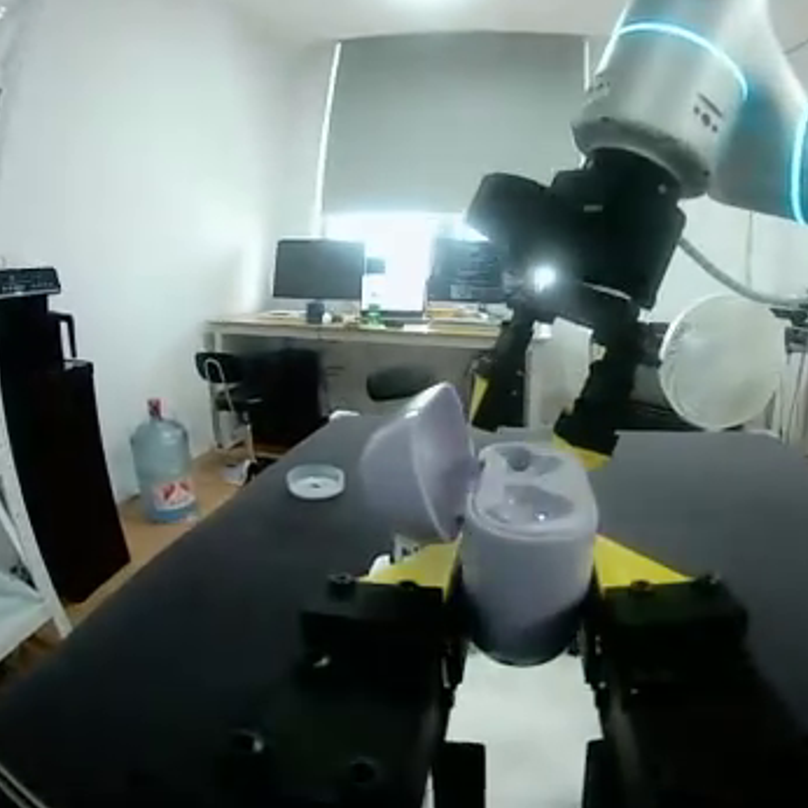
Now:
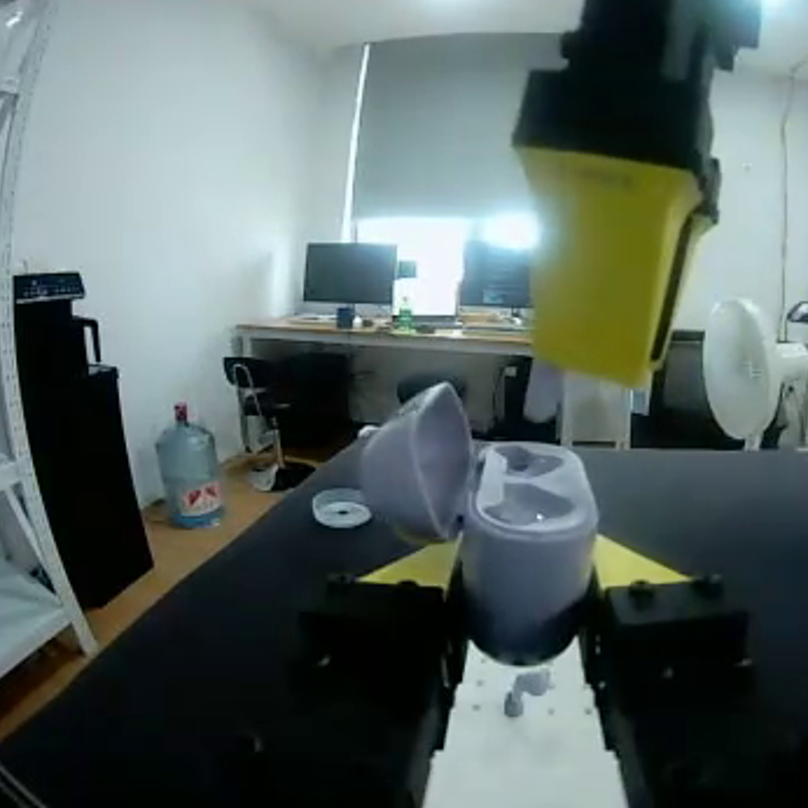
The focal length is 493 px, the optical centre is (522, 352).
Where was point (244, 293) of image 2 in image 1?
[215, 288]
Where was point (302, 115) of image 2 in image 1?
[273, 112]
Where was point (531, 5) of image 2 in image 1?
[501, 4]
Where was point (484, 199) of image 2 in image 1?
[452, 197]
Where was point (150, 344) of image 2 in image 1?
[124, 339]
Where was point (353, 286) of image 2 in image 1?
[323, 282]
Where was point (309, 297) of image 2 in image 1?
[278, 293]
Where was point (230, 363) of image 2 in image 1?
[202, 358]
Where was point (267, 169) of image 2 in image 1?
[238, 166]
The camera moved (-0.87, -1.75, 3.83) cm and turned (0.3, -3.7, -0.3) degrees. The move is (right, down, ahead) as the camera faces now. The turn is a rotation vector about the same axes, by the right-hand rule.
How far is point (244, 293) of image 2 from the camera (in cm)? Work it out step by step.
Same point in image 1: (215, 288)
Lens distortion: too large to triangulate
Depth ≈ 222.9 cm
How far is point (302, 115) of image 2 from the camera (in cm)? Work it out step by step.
Same point in image 1: (273, 112)
Lens distortion: too large to triangulate
Depth ≈ 246.8 cm
